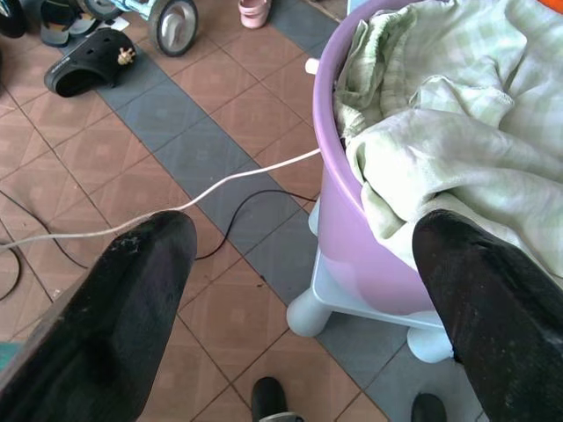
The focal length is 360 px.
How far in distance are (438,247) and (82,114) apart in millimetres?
1126

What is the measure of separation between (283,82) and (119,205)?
0.567 meters

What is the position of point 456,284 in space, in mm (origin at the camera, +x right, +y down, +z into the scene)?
(39, 17, 80)

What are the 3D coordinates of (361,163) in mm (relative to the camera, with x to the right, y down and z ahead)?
(48, -29, 220)

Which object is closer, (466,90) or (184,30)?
(466,90)

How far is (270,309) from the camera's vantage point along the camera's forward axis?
0.813 metres

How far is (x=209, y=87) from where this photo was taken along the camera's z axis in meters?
1.028

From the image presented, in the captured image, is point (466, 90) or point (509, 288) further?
point (466, 90)

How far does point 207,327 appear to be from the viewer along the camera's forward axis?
79.7cm

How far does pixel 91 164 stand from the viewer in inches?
37.21

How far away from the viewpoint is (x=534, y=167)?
21.7 cm

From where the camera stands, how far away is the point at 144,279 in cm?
6.8

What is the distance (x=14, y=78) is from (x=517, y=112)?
4.161 feet

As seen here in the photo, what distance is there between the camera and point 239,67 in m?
1.052

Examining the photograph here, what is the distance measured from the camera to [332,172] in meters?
0.250

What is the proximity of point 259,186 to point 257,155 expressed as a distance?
9.3cm

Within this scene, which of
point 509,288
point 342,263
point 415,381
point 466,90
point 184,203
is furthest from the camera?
point 184,203
